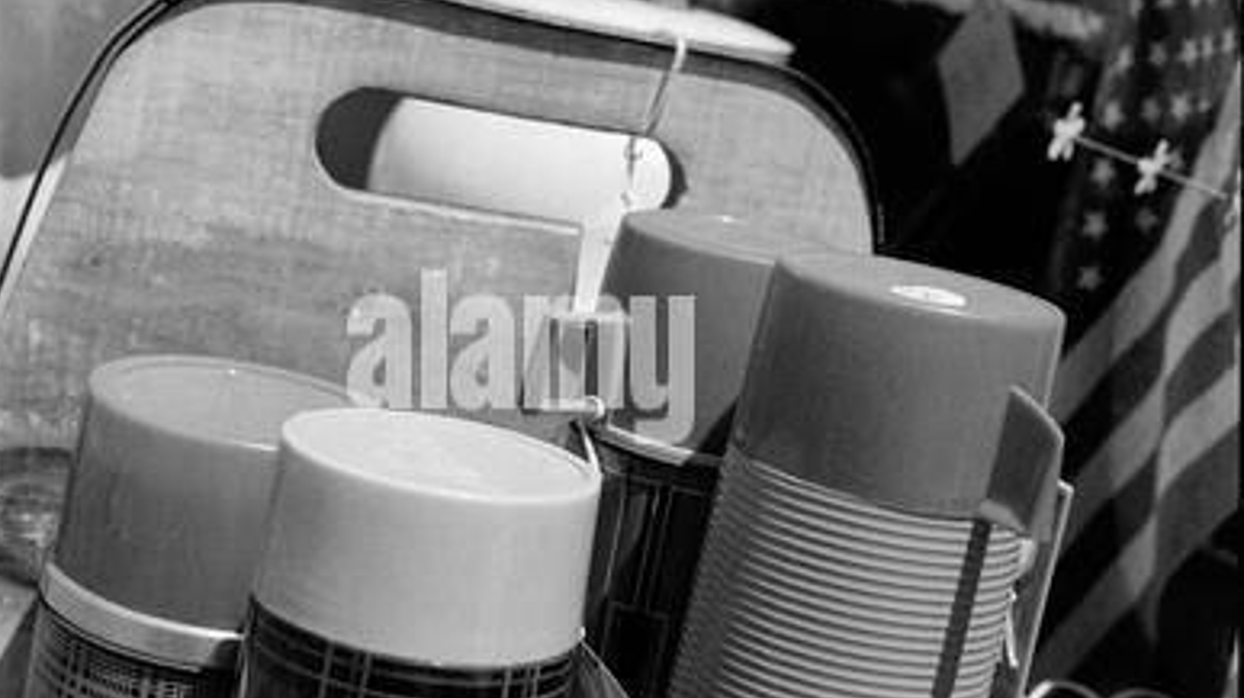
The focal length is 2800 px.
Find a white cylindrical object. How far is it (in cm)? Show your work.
Location: (429, 538)
Edge pixels: (274, 509), (586, 567)
Apparent size = √((586 − 274)² + (567 − 509)²) = 317 px
True size ≈ 8.6 cm
Distance from the camera = focal length × true size / apparent size = 2800 × 8.6 / 317 = 76.0 cm
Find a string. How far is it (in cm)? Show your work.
Location: (654, 110)
Edge pixels: (622, 204), (683, 36)
Apparent size = √((683 − 622)² + (204 − 36)²) = 179 px
True size ≈ 6.2 cm
Distance from the camera = focal length × true size / apparent size = 2800 × 6.2 / 179 = 97.0 cm
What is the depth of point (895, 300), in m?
0.774
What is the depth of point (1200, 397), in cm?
143.0
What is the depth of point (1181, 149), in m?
1.414
